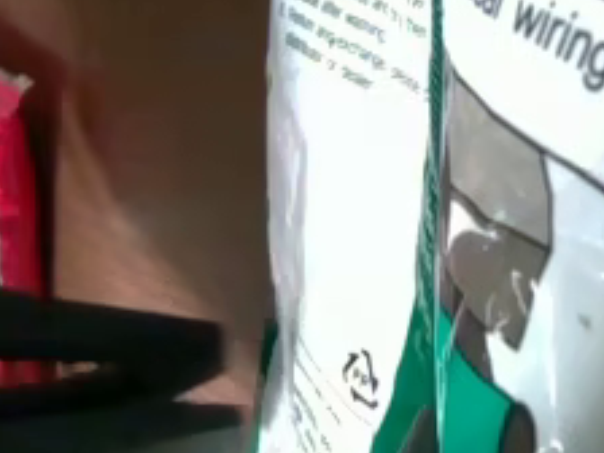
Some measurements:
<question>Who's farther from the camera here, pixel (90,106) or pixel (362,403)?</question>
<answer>Pixel (90,106)</answer>
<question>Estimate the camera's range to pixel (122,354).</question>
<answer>~17.2 centimeters</answer>
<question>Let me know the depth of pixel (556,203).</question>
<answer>~5.9 centimeters</answer>
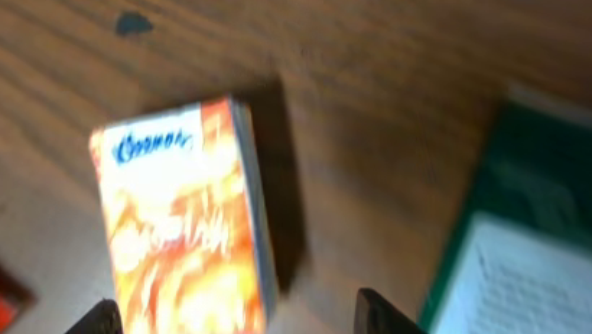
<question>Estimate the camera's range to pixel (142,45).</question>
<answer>~17.8 centimeters</answer>
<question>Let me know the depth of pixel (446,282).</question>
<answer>~16.1 centimeters</answer>
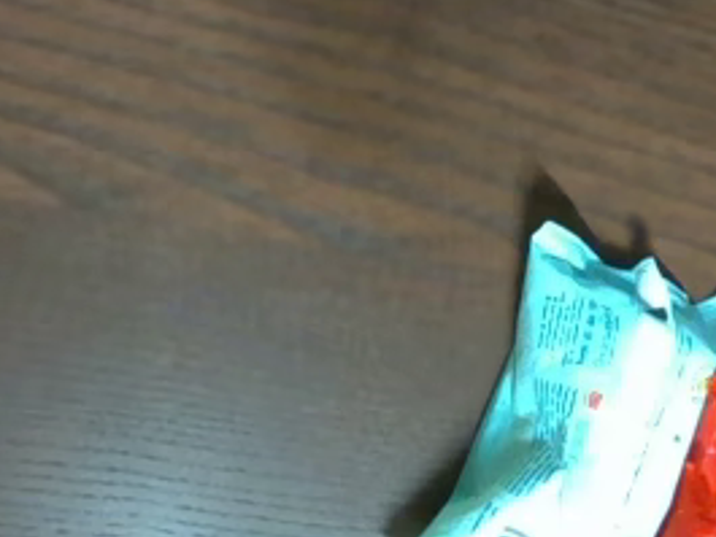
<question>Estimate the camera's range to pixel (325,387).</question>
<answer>~29.3 centimeters</answer>
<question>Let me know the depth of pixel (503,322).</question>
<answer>~29.4 centimeters</answer>
